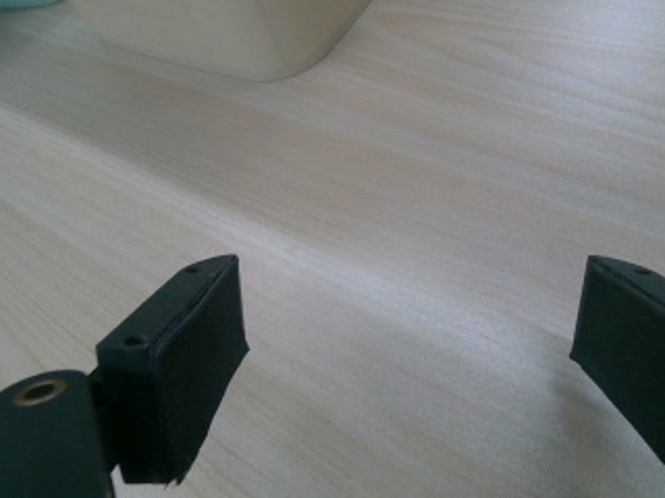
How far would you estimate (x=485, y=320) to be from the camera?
4.80 inches

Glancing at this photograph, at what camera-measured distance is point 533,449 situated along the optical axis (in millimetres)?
105

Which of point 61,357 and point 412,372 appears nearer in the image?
point 412,372

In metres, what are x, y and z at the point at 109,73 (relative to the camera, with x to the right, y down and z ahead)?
(-0.106, -0.084, 0.224)

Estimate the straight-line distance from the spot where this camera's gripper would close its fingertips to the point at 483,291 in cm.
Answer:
3.0

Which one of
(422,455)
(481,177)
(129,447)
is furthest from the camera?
(481,177)

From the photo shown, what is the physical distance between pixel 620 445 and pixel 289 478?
0.266 ft

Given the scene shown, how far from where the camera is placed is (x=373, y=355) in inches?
4.96

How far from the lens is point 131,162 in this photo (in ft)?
0.62

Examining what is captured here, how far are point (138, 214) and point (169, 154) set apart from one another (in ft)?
0.09

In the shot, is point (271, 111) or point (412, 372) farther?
point (271, 111)

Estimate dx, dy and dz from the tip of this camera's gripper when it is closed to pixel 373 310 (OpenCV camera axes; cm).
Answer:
(-0.5, 1.1, 2.1)

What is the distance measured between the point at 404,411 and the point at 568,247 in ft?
0.22

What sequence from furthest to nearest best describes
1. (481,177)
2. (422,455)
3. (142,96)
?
(142,96), (481,177), (422,455)

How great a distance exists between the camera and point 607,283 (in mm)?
80

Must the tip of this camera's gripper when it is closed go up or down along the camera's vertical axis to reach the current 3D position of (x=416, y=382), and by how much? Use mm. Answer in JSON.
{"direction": "down", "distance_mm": 29}

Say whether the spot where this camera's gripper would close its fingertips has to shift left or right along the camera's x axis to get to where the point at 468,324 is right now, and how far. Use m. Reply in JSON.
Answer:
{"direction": "right", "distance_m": 0.020}

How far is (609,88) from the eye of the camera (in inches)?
5.78

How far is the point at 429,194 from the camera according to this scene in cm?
14.6

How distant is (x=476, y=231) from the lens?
135 mm

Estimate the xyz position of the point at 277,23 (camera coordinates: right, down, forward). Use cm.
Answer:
(-2.0, -8.3, 16.9)

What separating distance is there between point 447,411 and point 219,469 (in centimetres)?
6.3

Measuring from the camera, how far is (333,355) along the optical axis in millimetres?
129

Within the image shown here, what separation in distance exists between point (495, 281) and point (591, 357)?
0.04m

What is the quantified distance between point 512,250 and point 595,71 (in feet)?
0.26

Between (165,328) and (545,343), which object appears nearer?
(165,328)

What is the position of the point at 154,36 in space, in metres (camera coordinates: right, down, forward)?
(-0.078, -0.094, 0.205)
